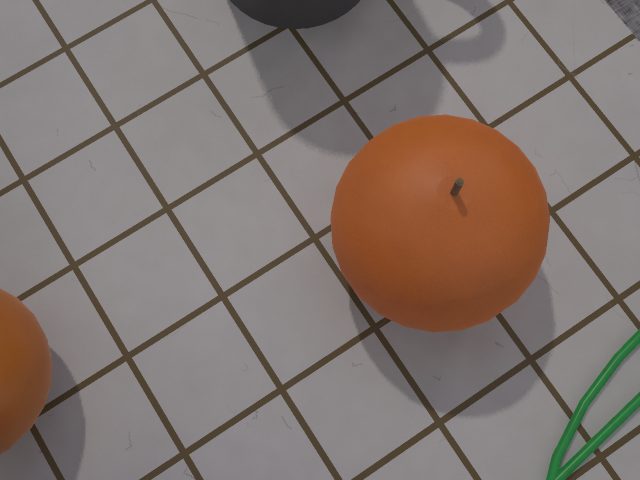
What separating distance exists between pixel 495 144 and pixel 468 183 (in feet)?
0.07

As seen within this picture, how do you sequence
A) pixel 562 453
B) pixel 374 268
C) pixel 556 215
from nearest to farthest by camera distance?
1. pixel 374 268
2. pixel 562 453
3. pixel 556 215

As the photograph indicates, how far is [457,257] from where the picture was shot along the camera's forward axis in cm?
23.7

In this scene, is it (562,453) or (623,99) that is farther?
(623,99)

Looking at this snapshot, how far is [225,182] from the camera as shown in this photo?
0.31m

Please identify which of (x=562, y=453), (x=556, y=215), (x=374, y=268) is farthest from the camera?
(x=556, y=215)

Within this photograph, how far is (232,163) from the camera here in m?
0.32

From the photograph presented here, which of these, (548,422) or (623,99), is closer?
(548,422)

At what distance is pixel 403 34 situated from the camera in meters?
0.33

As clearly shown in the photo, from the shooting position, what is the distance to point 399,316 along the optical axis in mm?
257

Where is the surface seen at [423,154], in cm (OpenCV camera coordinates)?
(3.3, -2.7, 24.3)

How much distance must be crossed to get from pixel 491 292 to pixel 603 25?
15.5cm

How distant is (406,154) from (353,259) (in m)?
0.04

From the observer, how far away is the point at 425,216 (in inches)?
9.34

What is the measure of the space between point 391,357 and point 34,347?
0.425 feet

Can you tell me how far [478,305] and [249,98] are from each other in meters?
0.14

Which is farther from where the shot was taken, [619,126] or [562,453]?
[619,126]

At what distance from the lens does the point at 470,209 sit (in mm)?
237

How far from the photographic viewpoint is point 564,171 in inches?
12.35

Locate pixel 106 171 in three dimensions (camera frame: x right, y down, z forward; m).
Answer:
(-0.088, -0.028, 0.315)

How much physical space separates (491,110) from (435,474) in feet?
0.49

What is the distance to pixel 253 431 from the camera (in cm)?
28.8

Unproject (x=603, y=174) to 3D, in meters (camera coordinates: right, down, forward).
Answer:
(0.116, -0.027, 0.313)
